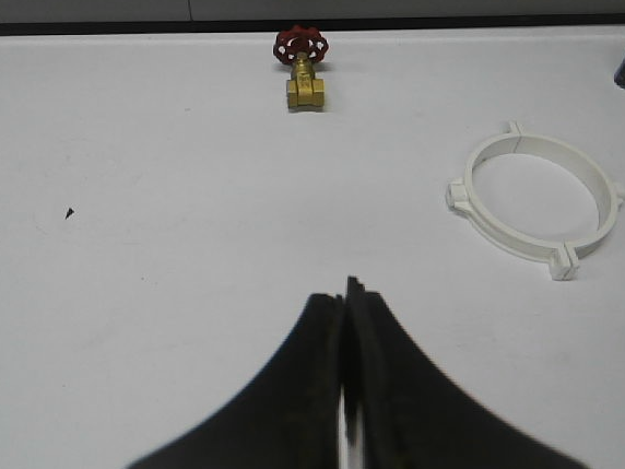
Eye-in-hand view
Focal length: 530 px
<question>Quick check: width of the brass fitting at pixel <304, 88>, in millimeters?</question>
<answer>approximately 31mm</answer>
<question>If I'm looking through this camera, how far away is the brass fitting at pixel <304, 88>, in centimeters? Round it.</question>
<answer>approximately 48cm</answer>
